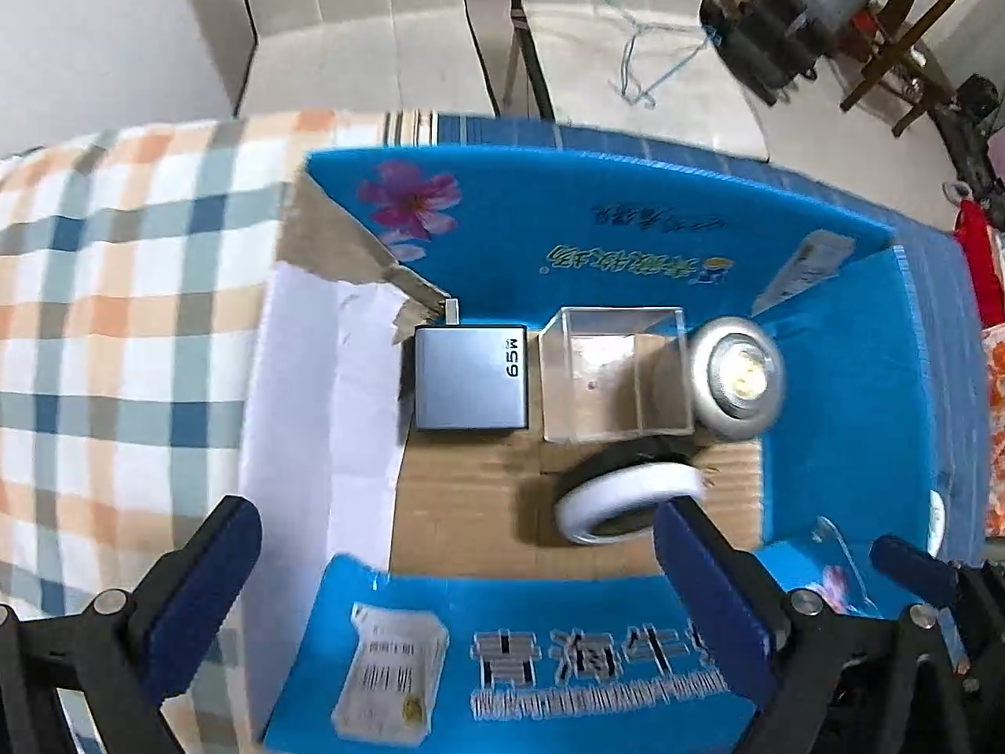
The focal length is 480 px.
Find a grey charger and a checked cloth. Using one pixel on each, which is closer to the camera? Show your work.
Grey charger: pixel (471, 382), depth ≈ 24.1 cm
Checked cloth: pixel (87, 294), depth ≈ 27.7 cm
Compare the depths: 24.1 < 27.7
Closer to the camera: grey charger
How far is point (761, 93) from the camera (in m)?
1.188
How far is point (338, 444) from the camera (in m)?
0.233
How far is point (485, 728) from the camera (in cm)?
15.4
